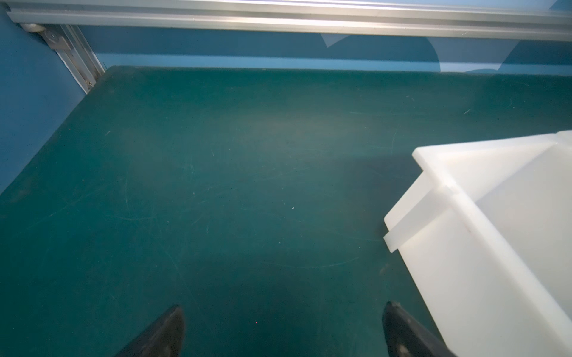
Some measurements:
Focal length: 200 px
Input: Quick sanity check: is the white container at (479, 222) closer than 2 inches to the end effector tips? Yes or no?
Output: no
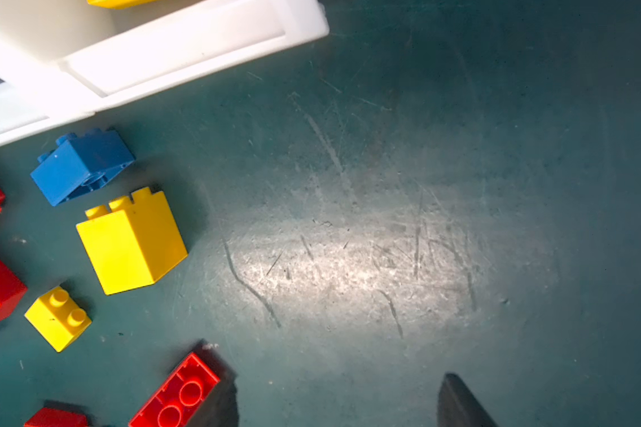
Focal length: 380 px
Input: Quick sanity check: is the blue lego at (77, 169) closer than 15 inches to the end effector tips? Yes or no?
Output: yes
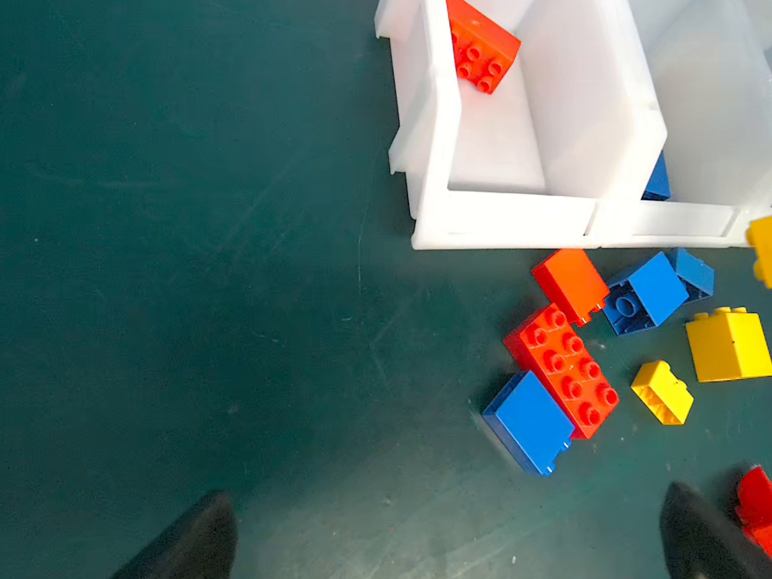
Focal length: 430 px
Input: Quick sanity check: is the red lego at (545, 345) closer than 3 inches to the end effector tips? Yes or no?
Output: no
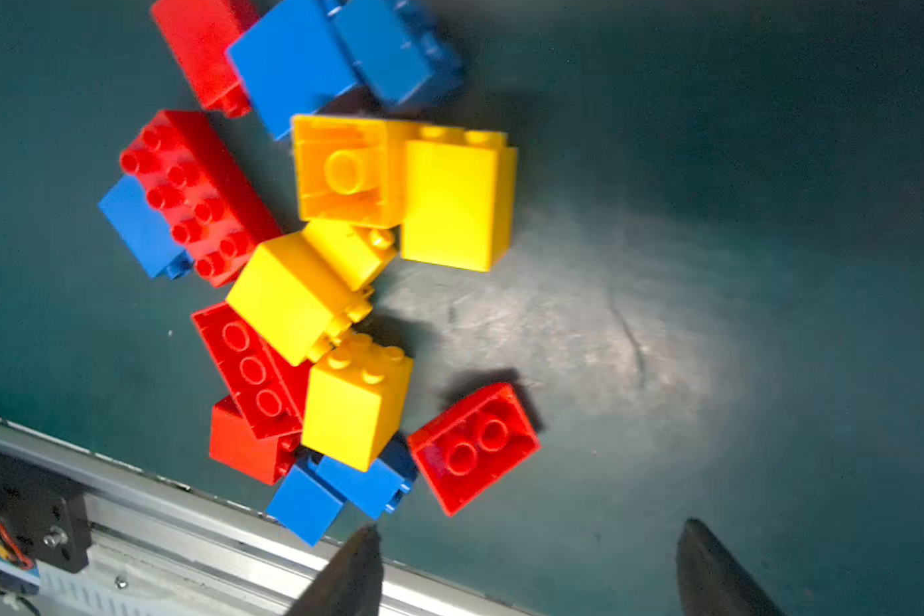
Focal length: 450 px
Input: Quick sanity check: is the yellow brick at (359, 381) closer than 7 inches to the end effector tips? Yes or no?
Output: yes
